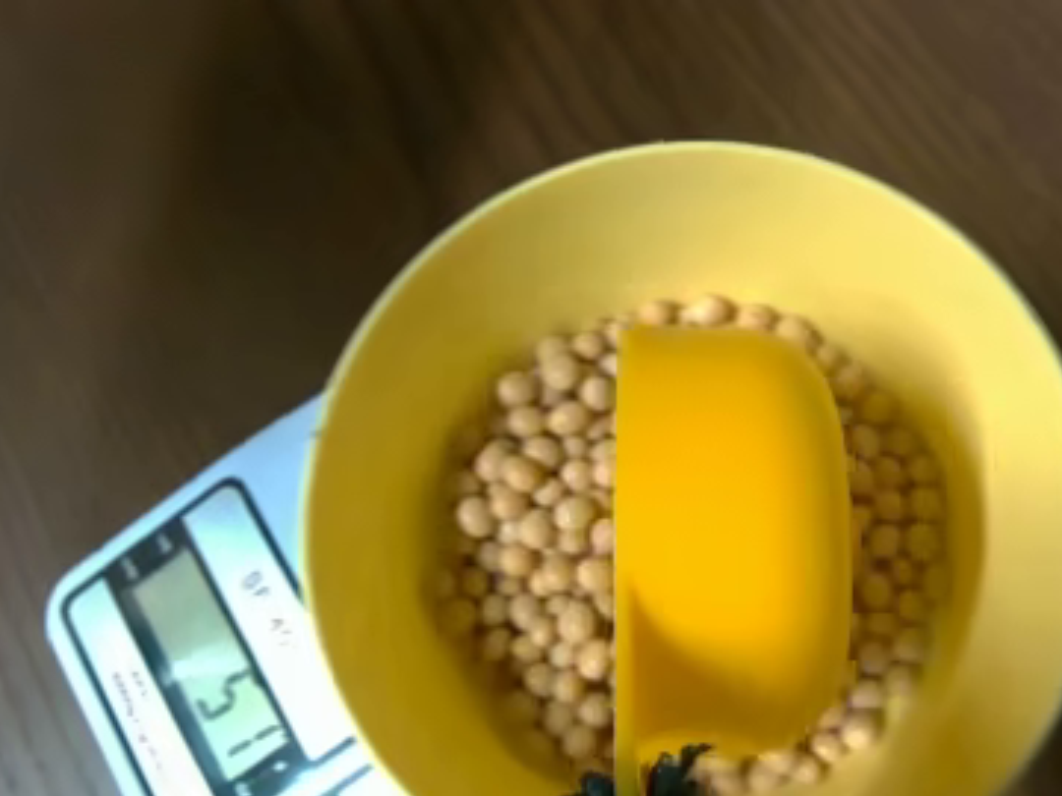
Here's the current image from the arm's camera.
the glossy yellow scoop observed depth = 11 centimeters
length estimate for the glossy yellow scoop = 6 centimeters
